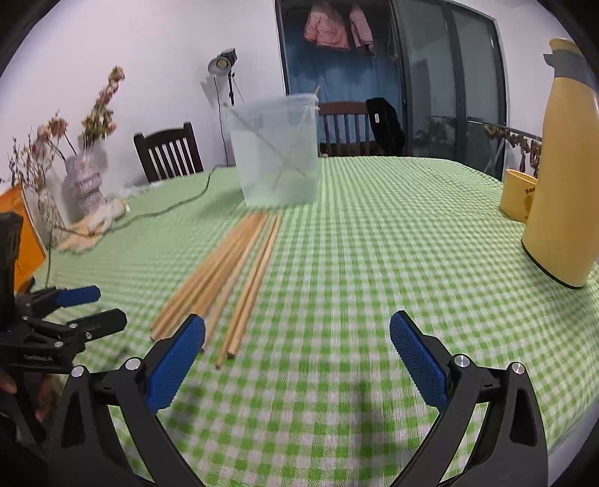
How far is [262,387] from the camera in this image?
0.13 meters

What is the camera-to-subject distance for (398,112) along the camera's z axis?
2582mm

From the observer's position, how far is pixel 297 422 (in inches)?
4.16

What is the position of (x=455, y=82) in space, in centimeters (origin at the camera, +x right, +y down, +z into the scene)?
(152.3, -160.1, 139.6)

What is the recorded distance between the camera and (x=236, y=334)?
16.2 cm

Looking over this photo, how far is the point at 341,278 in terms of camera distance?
0.21 meters

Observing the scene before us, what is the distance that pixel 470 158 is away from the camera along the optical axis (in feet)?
5.91

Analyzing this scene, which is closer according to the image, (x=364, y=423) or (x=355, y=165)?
(x=364, y=423)

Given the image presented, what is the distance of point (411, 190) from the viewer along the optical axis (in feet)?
1.30

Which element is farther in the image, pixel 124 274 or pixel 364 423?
pixel 124 274

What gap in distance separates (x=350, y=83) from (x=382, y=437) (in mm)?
3421

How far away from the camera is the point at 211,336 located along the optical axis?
166 mm

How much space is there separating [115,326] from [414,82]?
97.04 inches

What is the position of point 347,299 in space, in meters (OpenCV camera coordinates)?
(0.042, 0.044, 0.188)

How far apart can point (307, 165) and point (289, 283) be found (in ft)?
0.68

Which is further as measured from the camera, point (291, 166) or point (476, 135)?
point (476, 135)

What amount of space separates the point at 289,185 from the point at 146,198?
0.50 m
